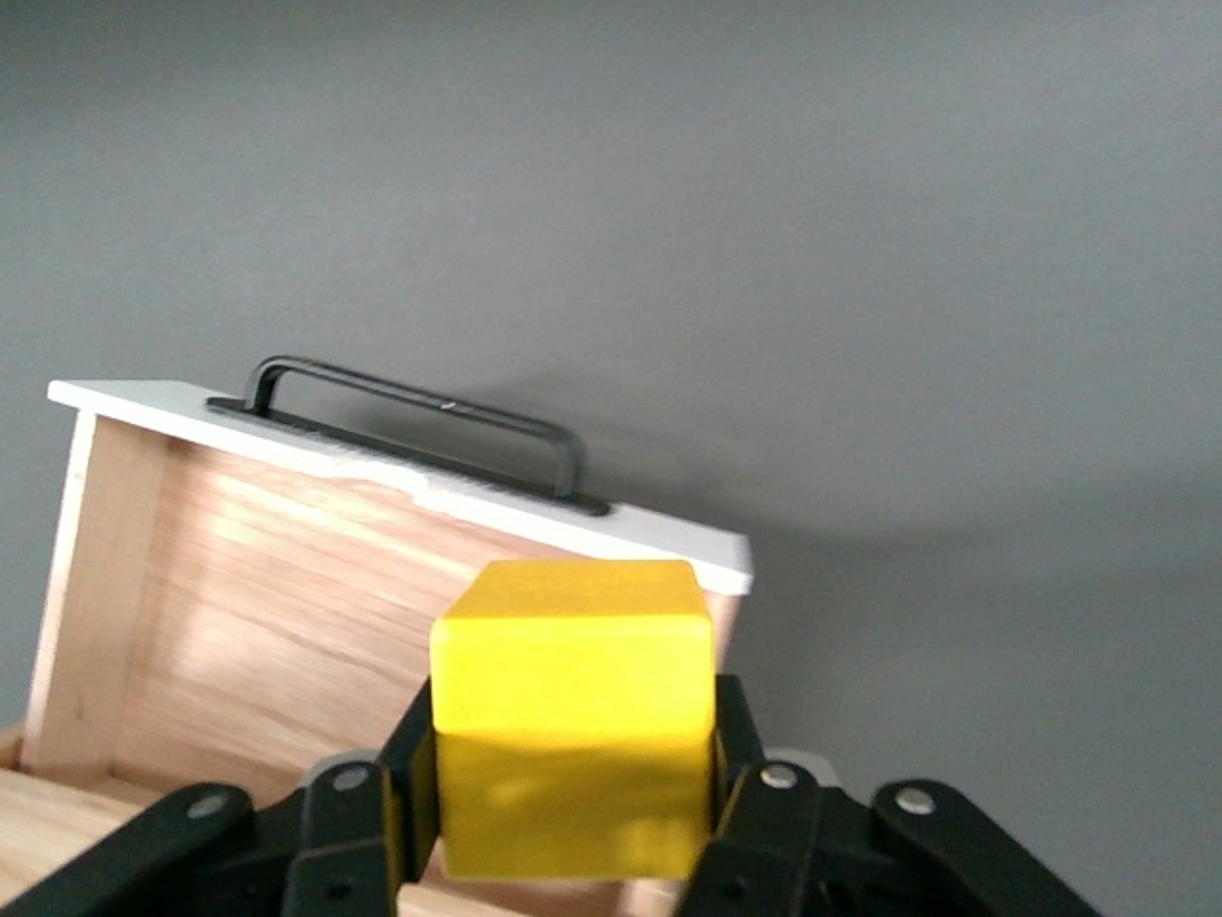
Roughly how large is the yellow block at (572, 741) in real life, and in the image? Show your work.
Actual size ≈ 6.5 cm
Edges: (572, 560), (572, 875)
Size in the image = 875 - 560 = 315 px
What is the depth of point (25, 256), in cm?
50.0
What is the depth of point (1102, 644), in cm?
45.7
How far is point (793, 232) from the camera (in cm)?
43.8
